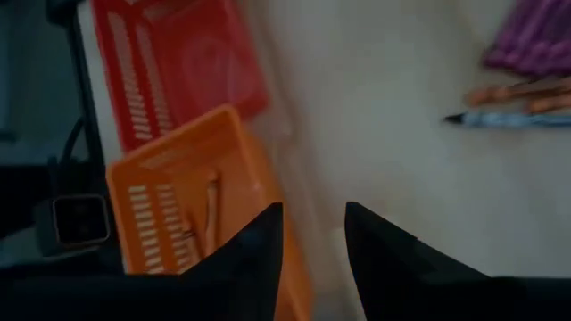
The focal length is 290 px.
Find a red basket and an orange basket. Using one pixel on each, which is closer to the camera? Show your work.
Red basket: pixel (177, 53), depth: about 26.9 cm
Orange basket: pixel (157, 181), depth: about 23.8 cm
Comparison: 23.8 < 26.9
Closer: orange basket
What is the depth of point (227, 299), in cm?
4.0
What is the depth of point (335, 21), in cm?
22.4
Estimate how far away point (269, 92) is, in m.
0.237
